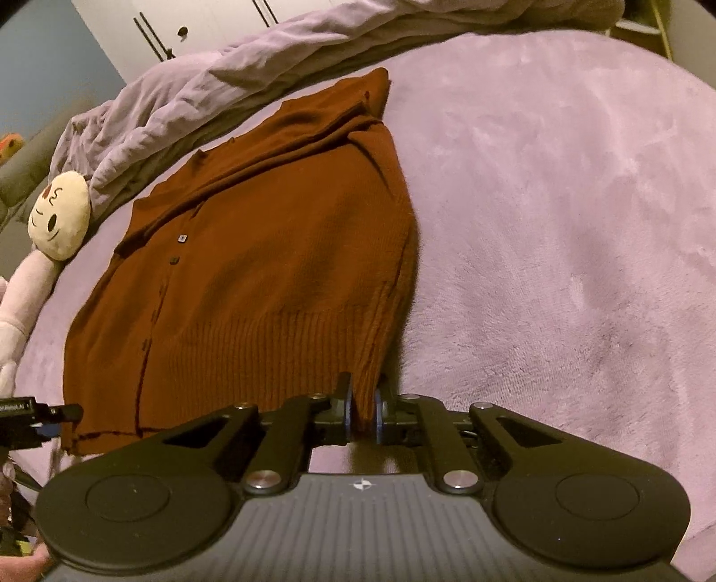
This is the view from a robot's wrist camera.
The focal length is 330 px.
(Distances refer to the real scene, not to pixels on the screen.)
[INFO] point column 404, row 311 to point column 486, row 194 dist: 9.2cm
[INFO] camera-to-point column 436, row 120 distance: 26.9cm
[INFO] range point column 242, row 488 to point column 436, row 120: 30.9cm
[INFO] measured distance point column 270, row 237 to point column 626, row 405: 24.4cm
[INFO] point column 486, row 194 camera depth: 18.9cm
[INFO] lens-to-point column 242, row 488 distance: 5.4cm
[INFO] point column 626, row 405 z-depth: 9.5cm
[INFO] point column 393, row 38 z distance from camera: 47.6cm
